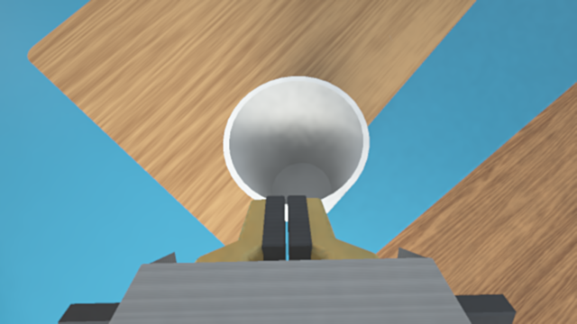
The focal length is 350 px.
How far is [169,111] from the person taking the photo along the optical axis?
32.9cm

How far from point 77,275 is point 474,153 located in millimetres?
343

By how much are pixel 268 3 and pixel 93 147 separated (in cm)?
22.4

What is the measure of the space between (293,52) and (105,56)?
0.630 ft

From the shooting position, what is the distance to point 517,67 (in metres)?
0.32

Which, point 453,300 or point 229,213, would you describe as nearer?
point 453,300

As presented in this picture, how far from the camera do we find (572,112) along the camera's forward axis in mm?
962

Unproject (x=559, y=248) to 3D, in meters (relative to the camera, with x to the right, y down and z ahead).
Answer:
(0.655, 0.210, 0.845)

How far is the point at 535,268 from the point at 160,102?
0.92 meters

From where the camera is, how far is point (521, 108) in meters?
0.31

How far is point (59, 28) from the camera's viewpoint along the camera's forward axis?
1.223 feet

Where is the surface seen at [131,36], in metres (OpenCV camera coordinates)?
(-0.163, -0.130, 0.362)

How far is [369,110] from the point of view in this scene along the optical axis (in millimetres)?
315

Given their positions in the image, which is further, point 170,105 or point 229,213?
point 170,105

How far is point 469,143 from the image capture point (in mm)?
299

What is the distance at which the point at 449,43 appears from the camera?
334 mm

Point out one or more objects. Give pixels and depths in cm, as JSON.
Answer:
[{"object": "cup", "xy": [297, 140], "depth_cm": 26.4}]
